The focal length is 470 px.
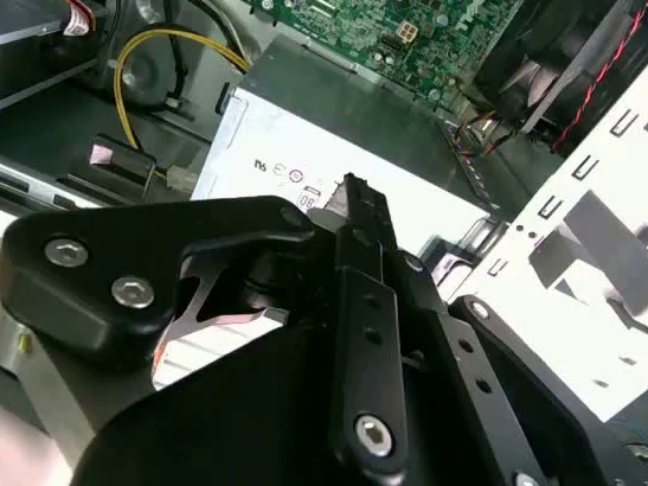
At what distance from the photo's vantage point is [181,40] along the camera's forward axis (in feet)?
1.088

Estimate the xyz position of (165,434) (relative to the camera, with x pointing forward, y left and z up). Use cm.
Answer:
(6.1, 2.1, -2.5)

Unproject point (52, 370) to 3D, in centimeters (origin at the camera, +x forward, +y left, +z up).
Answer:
(7.2, 4.2, -2.0)

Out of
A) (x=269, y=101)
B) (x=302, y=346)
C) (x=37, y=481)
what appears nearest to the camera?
(x=302, y=346)

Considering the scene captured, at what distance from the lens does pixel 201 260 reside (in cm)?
9.6

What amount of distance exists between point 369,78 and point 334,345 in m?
0.294

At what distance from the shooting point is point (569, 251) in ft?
1.256

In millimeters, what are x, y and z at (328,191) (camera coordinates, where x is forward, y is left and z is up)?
(224, -2, 25)

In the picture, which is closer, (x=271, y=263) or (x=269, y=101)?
(x=271, y=263)

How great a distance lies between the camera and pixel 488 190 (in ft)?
0.838

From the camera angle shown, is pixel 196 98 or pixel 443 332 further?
pixel 196 98

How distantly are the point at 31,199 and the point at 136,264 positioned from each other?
0.581ft

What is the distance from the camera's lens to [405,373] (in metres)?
0.093

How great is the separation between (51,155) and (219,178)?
97 millimetres

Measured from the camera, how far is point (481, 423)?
0.075 meters

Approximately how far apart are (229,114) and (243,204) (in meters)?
0.106

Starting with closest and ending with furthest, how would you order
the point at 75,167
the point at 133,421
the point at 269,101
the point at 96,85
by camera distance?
the point at 133,421 → the point at 269,101 → the point at 75,167 → the point at 96,85

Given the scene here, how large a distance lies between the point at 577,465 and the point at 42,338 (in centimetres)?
9.6

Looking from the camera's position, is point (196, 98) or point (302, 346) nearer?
point (302, 346)

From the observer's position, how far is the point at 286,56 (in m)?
0.284

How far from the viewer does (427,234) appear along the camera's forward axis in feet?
0.767

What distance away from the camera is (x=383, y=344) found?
8.5 cm

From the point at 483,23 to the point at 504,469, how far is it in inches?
12.24
